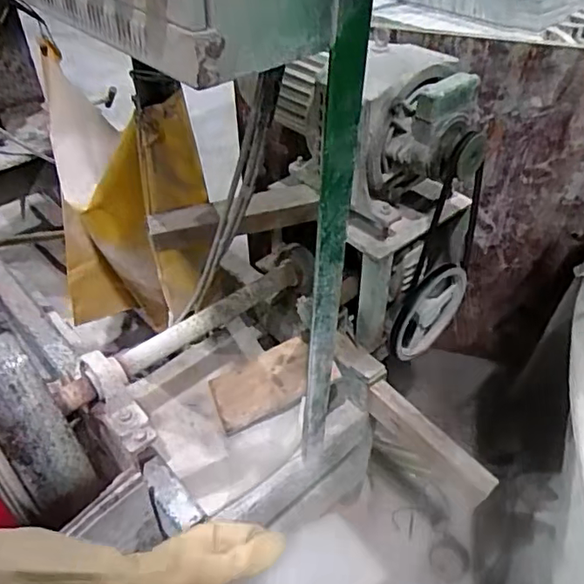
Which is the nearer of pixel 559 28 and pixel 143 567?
pixel 143 567

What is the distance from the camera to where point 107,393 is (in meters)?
0.85

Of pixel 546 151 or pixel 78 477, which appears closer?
pixel 78 477

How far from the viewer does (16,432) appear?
702 millimetres

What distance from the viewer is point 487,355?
164.8 cm

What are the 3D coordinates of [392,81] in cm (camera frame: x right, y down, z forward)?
(15.3, -32.0, 85.0)

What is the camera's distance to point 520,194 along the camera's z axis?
1270 millimetres

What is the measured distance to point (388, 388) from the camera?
1081mm

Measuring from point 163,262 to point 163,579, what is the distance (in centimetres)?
69.3

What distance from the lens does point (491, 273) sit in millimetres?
1472

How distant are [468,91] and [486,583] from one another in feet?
3.28

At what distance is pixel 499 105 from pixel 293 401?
718 millimetres

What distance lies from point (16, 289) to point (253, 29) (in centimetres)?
93.8

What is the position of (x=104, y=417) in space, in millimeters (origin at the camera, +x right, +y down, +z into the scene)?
(-295, 198, 878)

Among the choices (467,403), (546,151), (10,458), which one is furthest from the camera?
(467,403)

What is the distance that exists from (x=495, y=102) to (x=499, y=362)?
0.79 metres

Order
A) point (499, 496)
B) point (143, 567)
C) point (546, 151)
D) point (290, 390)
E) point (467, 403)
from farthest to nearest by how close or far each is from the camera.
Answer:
point (467, 403) > point (499, 496) > point (546, 151) > point (290, 390) > point (143, 567)

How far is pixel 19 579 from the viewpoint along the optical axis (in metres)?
0.37

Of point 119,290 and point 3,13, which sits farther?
point 119,290

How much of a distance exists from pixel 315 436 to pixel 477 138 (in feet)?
1.87

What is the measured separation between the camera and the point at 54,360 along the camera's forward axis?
1.08 meters

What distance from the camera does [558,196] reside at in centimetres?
125.1

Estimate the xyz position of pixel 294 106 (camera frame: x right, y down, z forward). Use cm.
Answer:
(0.4, -33.7, 101.7)
